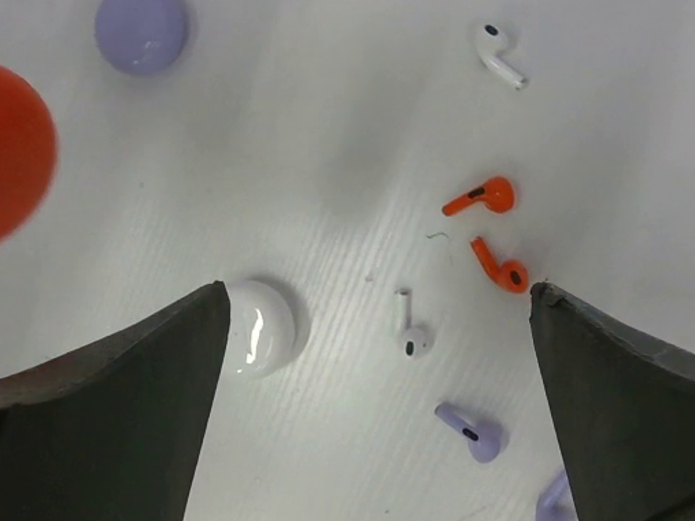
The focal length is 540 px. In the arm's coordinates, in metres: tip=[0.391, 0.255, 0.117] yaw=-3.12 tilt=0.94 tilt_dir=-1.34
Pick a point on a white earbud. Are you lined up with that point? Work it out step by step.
White earbud: at (406, 328)
Spot straight below the gripper: (440, 273)
Gap right in the image ≈ -0.016 m
Gap up in the image ≈ -0.027 m
Image right, in the arm's axes = (cos(yaw), sin(yaw)) = (cos(-3.12), sin(-3.12)) = (-1.000, -0.022)
Image up, in the arm's axes = (-sin(yaw), cos(yaw)) = (0.022, -1.000)
Move = gap right × image right + gap up × image up = -0.016 × (-1.000, -0.022) + (-0.027) × (0.022, -1.000) = (0.015, 0.027) m
New position = tip + move = (0.391, 0.255) + (0.015, 0.027) = (0.406, 0.282) m
Distance to move = √(0.015² + 0.027²) = 0.031 m
Lined up (within 0.02 m)? 0.031 ≥ 0.02, so no
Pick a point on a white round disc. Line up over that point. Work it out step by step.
White round disc: at (259, 324)
Spot straight below the gripper: (440, 273)
Gap right in the image ≈ -0.089 m
Gap up in the image ≈ -0.026 m
Image right, in the arm's axes = (cos(yaw), sin(yaw)) = (cos(-3.12), sin(-3.12)) = (-1.000, -0.022)
Image up, in the arm's axes = (-sin(yaw), cos(yaw)) = (0.022, -1.000)
Move = gap right × image right + gap up × image up = -0.089 × (-1.000, -0.022) + (-0.026) × (0.022, -1.000) = (0.088, 0.028) m
New position = tip + move = (0.391, 0.255) + (0.088, 0.028) = (0.479, 0.283) m
Distance to move = √(0.088² + 0.028²) = 0.092 m
Lined up before moving (within 0.02 m)? 0.092 ≥ 0.02, so no
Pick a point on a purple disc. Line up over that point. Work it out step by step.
Purple disc: at (143, 26)
Spot straight below the gripper: (440, 273)
Gap right in the image ≈ -0.150 m
Gap up in the image ≈ 0.125 m
Image right, in the arm's axes = (cos(yaw), sin(yaw)) = (cos(-3.12), sin(-3.12)) = (-1.000, -0.022)
Image up, in the arm's axes = (-sin(yaw), cos(yaw)) = (0.022, -1.000)
Move = gap right × image right + gap up × image up = -0.150 × (-1.000, -0.022) + 0.125 × (0.022, -1.000) = (0.153, -0.122) m
New position = tip + move = (0.391, 0.255) + (0.153, -0.122) = (0.544, 0.133) m
Distance to move = √(0.153² + (-0.122)²) = 0.196 m
Lined up before moving (within 0.02 m)? 0.196 ≥ 0.02, so no
